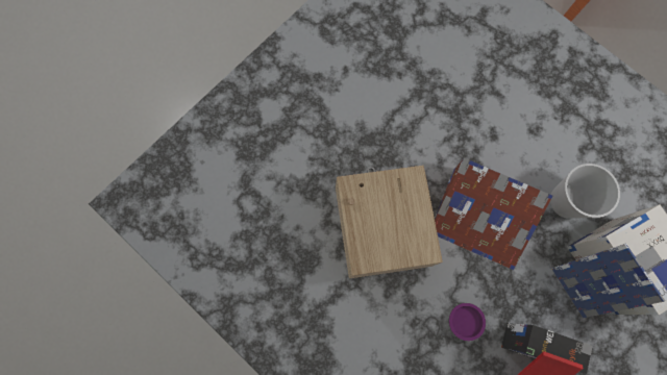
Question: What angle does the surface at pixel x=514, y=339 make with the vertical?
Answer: about 0°

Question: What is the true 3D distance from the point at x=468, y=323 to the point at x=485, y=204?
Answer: about 20 centimetres

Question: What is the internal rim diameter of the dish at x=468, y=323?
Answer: about 5 centimetres

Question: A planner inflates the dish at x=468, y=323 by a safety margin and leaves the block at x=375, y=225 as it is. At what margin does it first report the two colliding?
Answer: about 7 centimetres

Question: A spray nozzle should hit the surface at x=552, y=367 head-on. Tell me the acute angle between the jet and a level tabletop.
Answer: about 31°

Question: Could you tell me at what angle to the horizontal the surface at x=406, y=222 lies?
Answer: about 0°

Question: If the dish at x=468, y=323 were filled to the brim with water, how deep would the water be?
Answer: about 1 centimetre

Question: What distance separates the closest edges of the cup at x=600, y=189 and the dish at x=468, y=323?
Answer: about 22 centimetres

